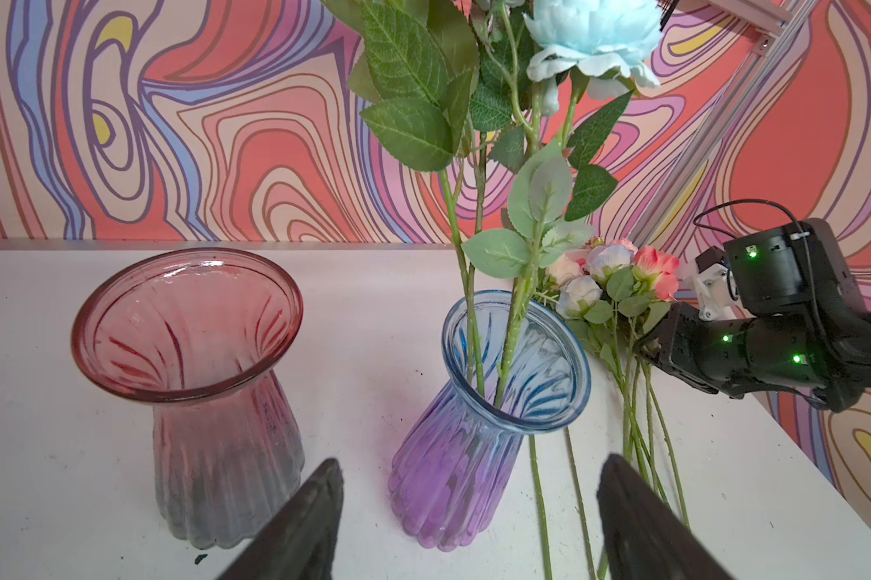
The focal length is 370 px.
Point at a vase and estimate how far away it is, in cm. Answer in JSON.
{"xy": [455, 458], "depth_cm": 26.9}
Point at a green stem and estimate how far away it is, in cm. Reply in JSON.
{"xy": [543, 527], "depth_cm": 37.6}
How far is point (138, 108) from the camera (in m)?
0.418
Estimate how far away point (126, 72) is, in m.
0.397
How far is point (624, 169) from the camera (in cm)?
74.6
